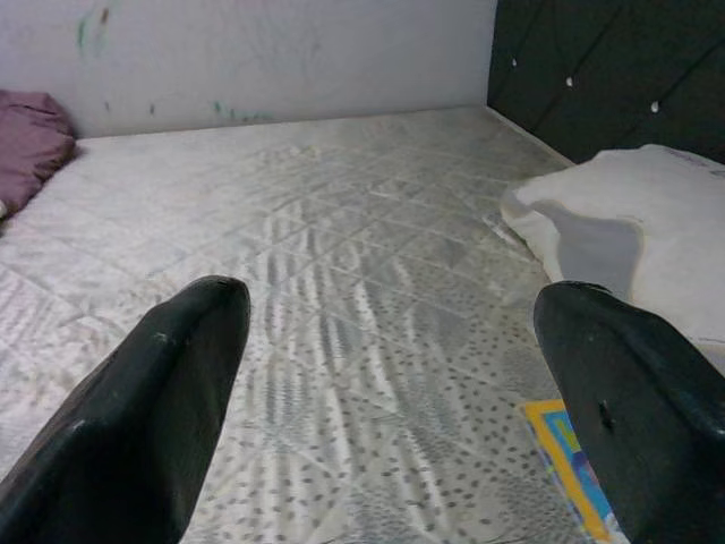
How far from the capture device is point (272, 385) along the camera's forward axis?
561mm

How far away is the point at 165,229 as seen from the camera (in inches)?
35.04

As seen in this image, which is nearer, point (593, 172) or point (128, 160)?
point (593, 172)

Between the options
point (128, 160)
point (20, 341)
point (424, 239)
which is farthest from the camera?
point (128, 160)

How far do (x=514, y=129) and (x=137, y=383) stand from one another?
1.381 metres

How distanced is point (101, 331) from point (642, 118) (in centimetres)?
101.1

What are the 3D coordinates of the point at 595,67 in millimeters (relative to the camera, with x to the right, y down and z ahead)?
(492, -437, 982)

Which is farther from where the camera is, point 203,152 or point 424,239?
point 203,152

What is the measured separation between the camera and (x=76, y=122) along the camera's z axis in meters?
1.348

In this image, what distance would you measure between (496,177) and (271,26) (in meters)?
0.783

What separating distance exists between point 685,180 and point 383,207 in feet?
1.685

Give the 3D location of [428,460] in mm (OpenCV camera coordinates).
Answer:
(65, 194, 472)

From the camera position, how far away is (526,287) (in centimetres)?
72.0

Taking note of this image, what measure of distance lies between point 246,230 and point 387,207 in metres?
0.285

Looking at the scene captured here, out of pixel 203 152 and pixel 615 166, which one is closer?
pixel 615 166

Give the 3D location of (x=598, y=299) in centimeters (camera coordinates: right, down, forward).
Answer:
(4.3, 0.5, 8.4)

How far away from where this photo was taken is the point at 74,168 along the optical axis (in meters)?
1.164

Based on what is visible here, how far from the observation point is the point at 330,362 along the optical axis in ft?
1.936

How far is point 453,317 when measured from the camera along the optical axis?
659 millimetres

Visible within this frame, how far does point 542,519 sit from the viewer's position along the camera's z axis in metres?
0.421

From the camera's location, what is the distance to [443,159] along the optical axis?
3.764 feet

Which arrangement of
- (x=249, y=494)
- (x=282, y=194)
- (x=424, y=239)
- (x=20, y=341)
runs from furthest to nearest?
(x=282, y=194), (x=424, y=239), (x=20, y=341), (x=249, y=494)

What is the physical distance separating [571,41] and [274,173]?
749 mm
